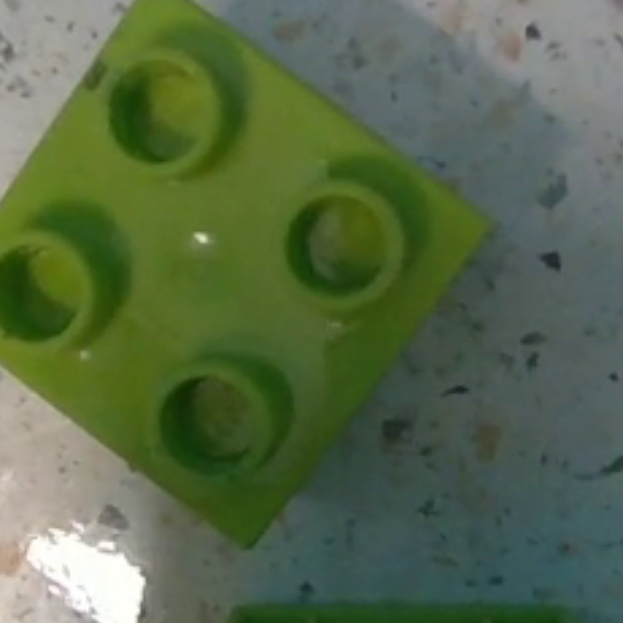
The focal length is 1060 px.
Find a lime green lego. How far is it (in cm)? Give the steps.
Position in the image: (214, 257)
Endpoints: (40, 144), (370, 386)
Size in the image = sqrt((370 - 40)^2 + (386 - 144)^2) = 409 px
Real size ≈ 3.1 cm
Depth = focal length * real size / size in the image = 1060 * 3.1 / 409 = 8.0 cm
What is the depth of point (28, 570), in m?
0.10
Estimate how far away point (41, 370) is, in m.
0.08
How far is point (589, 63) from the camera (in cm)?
9.3
